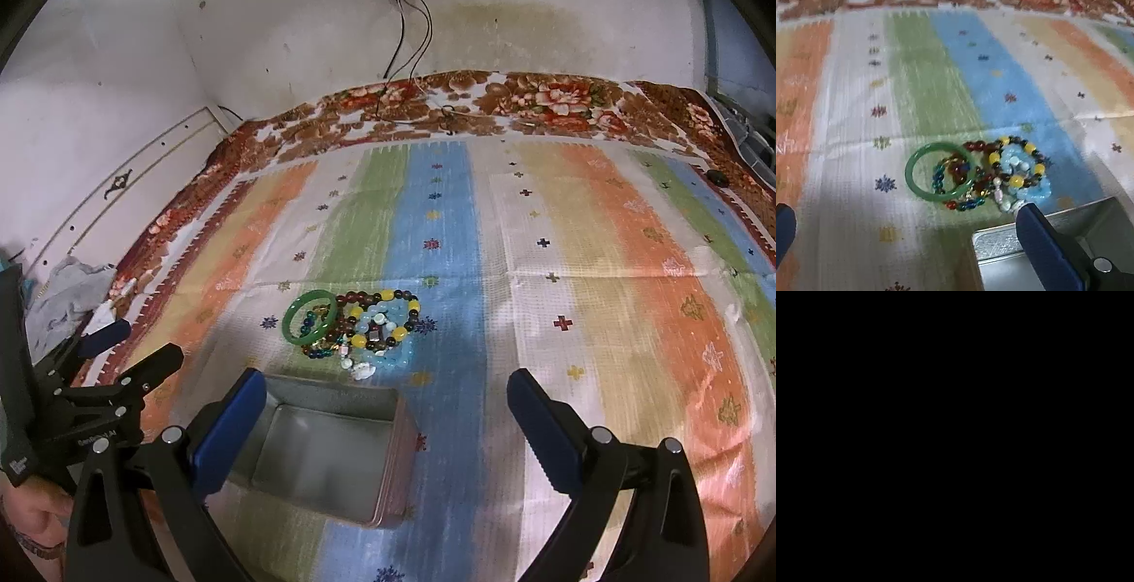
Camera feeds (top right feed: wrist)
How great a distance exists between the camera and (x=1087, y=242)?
0.811ft

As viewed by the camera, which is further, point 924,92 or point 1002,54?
point 1002,54

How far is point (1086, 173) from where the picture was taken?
31.9 cm

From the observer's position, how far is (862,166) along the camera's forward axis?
0.288 metres

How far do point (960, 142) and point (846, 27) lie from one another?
1.318 feet

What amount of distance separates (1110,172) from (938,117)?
246 mm

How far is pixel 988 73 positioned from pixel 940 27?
19.7cm

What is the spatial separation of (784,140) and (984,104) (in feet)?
0.903

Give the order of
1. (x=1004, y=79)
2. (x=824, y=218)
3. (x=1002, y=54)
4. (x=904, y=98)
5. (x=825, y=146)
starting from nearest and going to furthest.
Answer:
(x=824, y=218) → (x=825, y=146) → (x=904, y=98) → (x=1004, y=79) → (x=1002, y=54)

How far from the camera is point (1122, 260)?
0.636 ft

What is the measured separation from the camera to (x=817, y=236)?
0.726 feet

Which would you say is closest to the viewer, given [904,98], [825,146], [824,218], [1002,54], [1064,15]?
[824,218]

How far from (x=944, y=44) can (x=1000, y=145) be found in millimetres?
271

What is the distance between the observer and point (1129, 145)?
1.205 feet

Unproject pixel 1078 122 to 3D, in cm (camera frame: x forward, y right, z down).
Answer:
(38.5, 18.9, -3.3)

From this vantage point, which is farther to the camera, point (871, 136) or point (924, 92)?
point (924, 92)

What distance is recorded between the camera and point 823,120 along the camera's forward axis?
328 millimetres

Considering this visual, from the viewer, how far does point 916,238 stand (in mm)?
243

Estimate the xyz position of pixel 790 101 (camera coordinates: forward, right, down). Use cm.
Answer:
(34.4, -23.8, -6.3)

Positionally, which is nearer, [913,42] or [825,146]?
[825,146]

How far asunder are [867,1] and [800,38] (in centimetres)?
25.0

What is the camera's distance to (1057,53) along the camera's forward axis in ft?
1.747

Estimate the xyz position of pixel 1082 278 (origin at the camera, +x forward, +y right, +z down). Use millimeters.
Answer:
(69, 40, 40)
